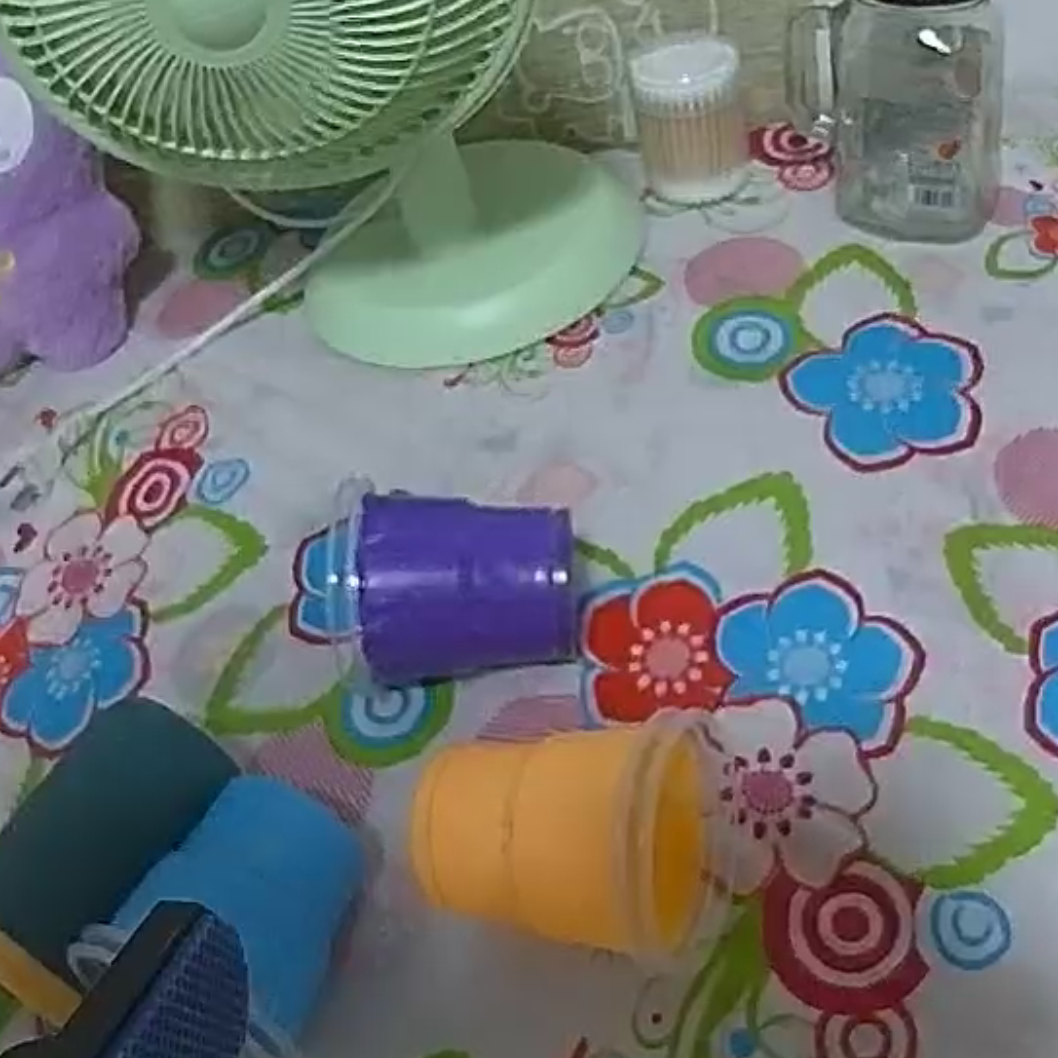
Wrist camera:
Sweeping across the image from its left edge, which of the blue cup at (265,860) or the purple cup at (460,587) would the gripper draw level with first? the blue cup
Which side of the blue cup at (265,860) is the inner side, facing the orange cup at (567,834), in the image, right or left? right
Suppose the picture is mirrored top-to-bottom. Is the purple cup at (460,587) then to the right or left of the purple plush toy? right
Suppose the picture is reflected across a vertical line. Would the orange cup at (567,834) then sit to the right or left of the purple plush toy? left
